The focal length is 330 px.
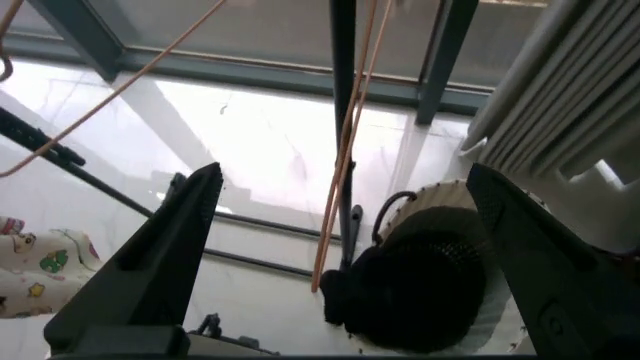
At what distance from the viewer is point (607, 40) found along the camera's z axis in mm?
704

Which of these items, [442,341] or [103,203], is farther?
[103,203]

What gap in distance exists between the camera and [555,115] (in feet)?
3.04

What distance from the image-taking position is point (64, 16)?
1.29m

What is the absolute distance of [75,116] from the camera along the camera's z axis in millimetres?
1493

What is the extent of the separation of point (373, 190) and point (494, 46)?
2.183ft

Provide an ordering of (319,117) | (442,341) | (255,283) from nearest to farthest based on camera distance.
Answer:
1. (442,341)
2. (255,283)
3. (319,117)

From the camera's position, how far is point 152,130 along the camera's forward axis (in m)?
1.44

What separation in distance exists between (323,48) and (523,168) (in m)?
0.91

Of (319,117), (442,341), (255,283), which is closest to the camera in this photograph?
(442,341)

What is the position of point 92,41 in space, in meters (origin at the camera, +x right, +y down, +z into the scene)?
(-1.027, -0.635, 1.424)

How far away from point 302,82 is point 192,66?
537 mm

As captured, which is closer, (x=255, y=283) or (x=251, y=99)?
(x=255, y=283)

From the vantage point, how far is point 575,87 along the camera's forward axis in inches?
32.47

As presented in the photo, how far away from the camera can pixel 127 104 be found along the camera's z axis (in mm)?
1505

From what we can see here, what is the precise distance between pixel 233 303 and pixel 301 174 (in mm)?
537

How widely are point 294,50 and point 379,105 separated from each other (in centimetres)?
43.1

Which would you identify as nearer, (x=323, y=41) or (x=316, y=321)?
(x=316, y=321)

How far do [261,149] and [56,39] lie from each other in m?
1.31

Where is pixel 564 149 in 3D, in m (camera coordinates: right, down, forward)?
(0.800, -0.107, 1.043)

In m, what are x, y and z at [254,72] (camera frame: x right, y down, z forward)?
(-0.295, -0.494, 1.446)

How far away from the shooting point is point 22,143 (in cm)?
71.2

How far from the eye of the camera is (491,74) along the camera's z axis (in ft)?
4.06
